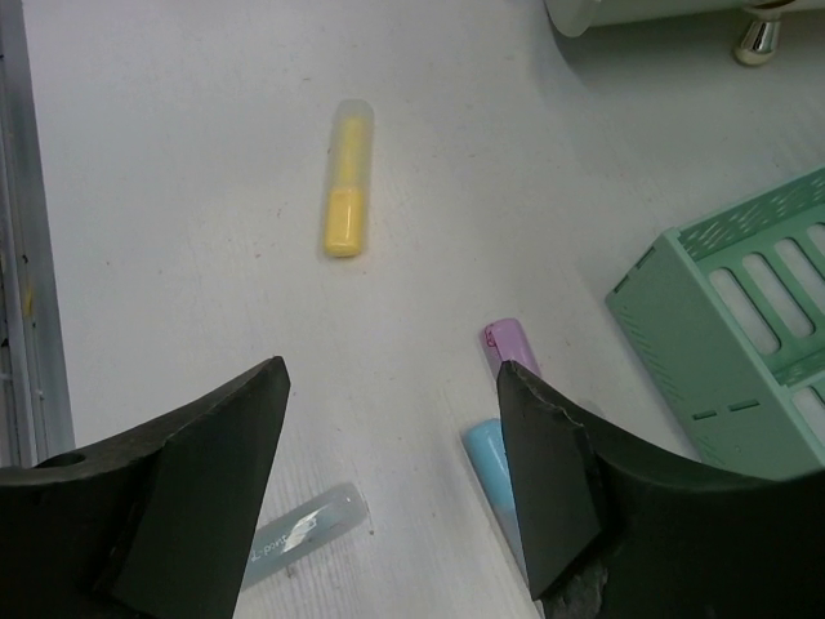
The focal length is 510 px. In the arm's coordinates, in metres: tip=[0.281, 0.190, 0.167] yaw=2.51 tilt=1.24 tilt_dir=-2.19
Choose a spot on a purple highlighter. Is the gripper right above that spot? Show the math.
Purple highlighter: pixel (509, 346)
Where the gripper would land: (409, 437)
Gap right in the picture: about 0.057 m
Gap up in the picture: about 0.049 m
Picture right, in the arm's axes = (cos(yaw), sin(yaw)) = (cos(2.51), sin(2.51)) = (-0.807, 0.590)
Picture up, in the arm's axes = (-sin(yaw), cos(yaw)) = (-0.590, -0.807)
Move = gap right * picture right + gap up * picture up = 0.057 * (-0.807, 0.590) + 0.049 * (-0.590, -0.807) = (-0.075, -0.006) m
New position = tip + move = (0.281, 0.190) + (-0.075, -0.006) = (0.206, 0.184) m
Distance to move = sqrt((-0.075)^2 + (-0.006)^2) = 0.075 m
Lined up (within 0.02 m)? 0.075 >= 0.02, so no
